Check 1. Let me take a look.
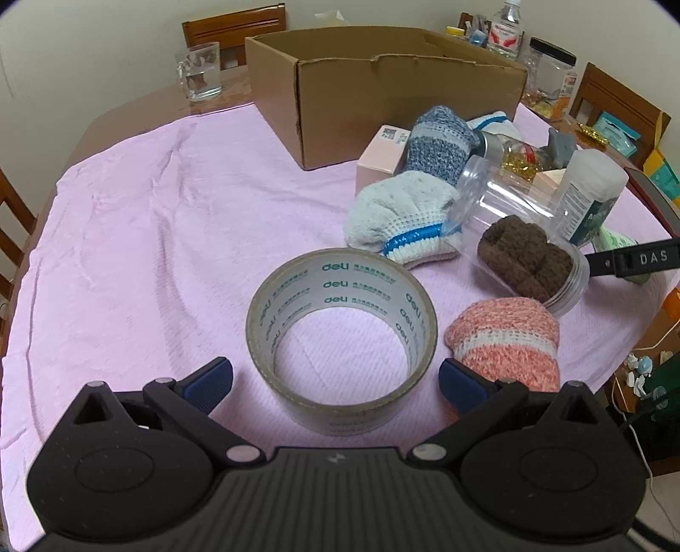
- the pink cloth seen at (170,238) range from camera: 226 mm
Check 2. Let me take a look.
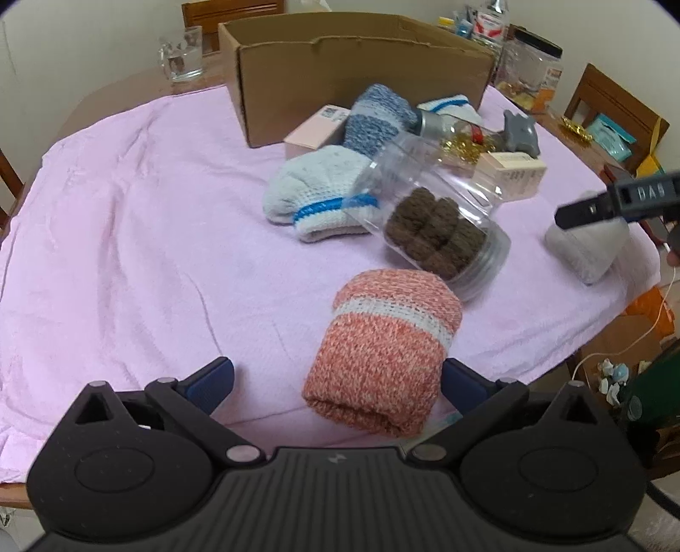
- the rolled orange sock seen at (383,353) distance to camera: 134 mm
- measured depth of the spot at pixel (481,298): 195 mm
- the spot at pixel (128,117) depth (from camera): 339 mm
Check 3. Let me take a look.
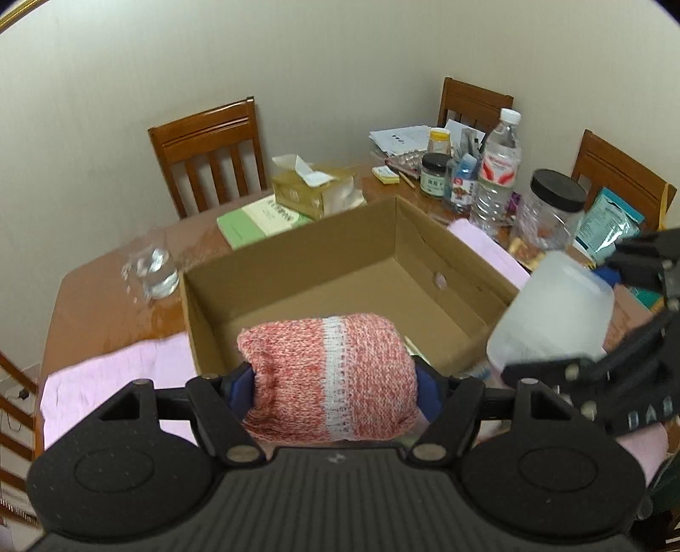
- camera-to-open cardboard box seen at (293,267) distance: 393 mm
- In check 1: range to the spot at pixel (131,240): 225 mm
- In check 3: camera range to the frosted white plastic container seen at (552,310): 143 mm
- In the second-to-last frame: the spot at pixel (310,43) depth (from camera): 208 mm
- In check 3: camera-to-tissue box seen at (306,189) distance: 483 mm
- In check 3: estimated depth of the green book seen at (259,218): 546 mm
